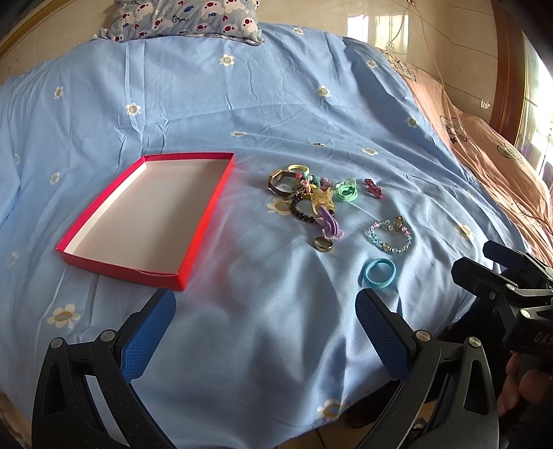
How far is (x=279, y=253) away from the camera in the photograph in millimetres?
225

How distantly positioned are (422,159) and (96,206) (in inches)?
31.14

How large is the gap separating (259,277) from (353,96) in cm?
72.4

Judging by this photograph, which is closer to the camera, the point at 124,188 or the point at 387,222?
the point at 387,222

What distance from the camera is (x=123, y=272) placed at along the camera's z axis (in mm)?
180

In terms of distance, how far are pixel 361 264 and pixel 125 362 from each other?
8.51 inches

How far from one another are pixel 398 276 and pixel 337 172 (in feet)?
0.769

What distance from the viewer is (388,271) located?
8.10 inches

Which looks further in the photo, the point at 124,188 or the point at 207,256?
the point at 124,188

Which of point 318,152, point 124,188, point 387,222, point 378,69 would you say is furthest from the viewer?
point 378,69

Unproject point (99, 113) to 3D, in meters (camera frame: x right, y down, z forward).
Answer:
(-0.506, -0.327, 0.402)

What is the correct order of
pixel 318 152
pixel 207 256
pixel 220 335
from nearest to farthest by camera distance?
pixel 220 335 → pixel 207 256 → pixel 318 152

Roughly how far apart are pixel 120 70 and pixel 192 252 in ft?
2.079

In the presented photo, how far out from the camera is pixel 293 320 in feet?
0.556

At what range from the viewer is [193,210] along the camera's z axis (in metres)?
0.292

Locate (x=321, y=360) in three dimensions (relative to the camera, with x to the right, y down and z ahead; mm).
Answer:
(37, 109, 146)

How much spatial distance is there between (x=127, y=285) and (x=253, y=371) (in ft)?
0.532

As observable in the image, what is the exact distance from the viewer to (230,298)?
18.3cm

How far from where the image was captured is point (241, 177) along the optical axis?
0.369 m

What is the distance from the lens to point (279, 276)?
20.1cm

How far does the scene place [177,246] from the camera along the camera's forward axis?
0.783ft

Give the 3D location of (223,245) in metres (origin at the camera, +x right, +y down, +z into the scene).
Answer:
(-0.060, 0.024, 0.239)

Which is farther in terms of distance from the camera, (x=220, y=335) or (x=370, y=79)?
(x=370, y=79)
